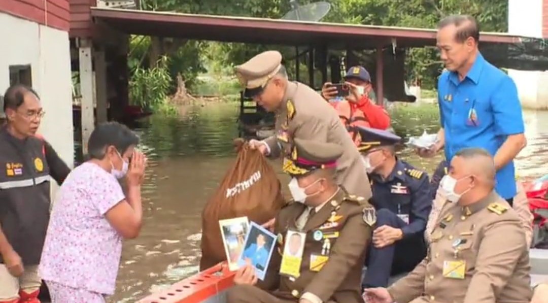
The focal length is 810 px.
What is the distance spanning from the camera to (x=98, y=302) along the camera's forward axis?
12.5 ft

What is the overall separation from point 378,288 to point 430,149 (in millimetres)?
995

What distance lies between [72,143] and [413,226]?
8.06 meters

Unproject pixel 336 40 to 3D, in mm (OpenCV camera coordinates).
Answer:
(1493, -2636, 19344)

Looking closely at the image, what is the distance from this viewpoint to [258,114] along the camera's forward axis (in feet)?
65.4

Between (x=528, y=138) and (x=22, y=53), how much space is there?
42.0 ft

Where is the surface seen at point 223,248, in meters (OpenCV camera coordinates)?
(-0.28, 0.54, 4.52)

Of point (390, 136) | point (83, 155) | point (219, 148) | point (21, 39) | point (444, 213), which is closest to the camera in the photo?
point (444, 213)

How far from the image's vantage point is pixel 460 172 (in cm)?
348

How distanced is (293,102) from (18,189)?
163cm

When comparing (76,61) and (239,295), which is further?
(76,61)

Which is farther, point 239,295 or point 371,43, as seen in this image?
point 371,43

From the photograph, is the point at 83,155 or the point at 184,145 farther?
the point at 184,145

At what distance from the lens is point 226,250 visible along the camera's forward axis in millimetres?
4254

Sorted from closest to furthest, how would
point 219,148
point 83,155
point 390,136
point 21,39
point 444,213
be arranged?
point 444,213
point 390,136
point 21,39
point 83,155
point 219,148

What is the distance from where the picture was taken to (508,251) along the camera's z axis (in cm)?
337

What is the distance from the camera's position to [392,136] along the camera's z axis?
4.61 m

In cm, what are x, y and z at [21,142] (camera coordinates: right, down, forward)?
(-142, -5, 456)

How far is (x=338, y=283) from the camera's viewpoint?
12.4 feet

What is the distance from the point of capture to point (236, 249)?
4180 millimetres

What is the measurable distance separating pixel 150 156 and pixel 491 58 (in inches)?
283

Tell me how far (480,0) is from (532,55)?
21.0 meters

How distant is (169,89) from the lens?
3391cm
